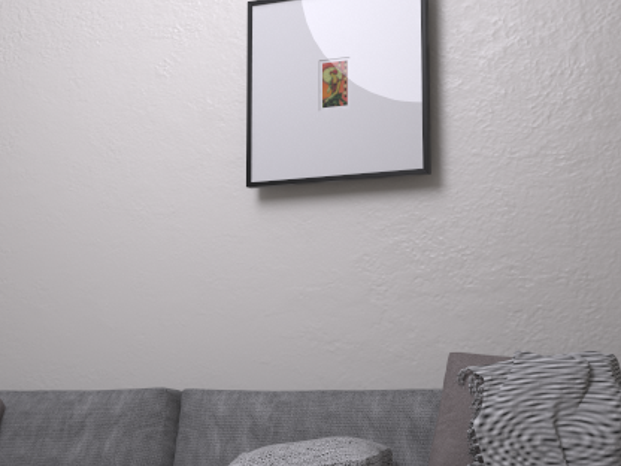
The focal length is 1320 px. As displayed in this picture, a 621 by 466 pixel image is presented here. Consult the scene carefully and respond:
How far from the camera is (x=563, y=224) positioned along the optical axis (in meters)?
3.59

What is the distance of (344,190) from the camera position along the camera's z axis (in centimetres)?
389

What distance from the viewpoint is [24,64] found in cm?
445

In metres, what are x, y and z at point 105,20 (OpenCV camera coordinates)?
(-0.68, -0.70, 4.33)

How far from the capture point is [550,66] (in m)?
3.66

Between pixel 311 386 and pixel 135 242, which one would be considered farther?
pixel 135 242

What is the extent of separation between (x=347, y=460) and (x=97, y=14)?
6.63 feet

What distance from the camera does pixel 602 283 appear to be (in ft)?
11.6

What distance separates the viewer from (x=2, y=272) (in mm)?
4391

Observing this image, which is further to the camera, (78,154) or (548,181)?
(78,154)

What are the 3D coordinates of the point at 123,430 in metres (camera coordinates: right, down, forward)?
(-0.52, 0.55, 3.68)

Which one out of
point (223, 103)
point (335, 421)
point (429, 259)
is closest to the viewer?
point (335, 421)

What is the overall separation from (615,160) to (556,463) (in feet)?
3.12

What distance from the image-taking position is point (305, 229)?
3926 mm

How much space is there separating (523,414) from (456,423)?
0.17 m

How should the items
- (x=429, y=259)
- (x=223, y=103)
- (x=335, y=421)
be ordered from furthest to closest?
1. (x=223, y=103)
2. (x=429, y=259)
3. (x=335, y=421)

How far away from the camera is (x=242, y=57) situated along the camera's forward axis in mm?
4087

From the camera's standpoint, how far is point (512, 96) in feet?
12.1

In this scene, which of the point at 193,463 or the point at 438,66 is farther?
the point at 438,66

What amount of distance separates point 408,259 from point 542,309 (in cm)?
42

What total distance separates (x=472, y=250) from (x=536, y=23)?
66 cm

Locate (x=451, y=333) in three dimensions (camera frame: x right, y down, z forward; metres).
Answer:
(0.39, 0.28, 3.70)

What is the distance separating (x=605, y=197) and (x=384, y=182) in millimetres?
640
